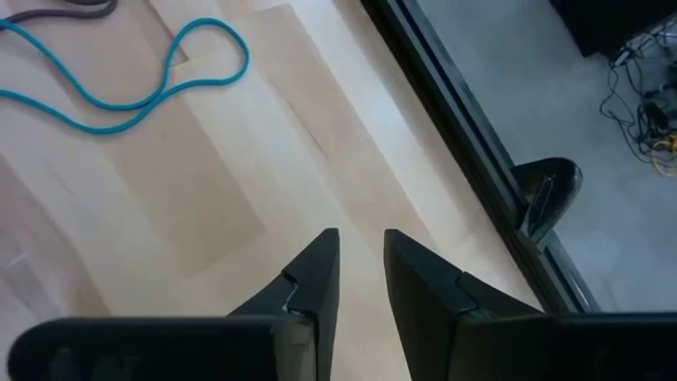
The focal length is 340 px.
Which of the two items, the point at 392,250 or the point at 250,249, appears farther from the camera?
the point at 250,249

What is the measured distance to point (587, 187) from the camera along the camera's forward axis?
1.825 metres

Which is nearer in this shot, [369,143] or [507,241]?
[369,143]

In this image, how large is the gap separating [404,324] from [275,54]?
0.170 meters

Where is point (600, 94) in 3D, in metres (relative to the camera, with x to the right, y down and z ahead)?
(1.599, -0.570, 2.066)

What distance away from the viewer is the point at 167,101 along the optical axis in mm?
171

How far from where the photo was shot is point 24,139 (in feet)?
0.471

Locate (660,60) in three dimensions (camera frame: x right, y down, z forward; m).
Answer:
(2.290, -0.903, 2.415)

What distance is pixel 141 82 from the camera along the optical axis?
0.168 m

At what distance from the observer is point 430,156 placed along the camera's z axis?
23.6 centimetres

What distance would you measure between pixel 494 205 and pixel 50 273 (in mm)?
250

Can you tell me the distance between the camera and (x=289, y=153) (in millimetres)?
193

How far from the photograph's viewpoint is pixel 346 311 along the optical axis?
0.188 metres

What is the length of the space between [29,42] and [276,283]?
0.553ft

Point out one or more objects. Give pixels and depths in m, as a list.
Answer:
- table [159, 201]: 0.160 m

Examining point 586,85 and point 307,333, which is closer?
point 307,333

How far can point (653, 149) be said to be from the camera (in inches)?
86.81

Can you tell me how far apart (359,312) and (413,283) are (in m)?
0.123
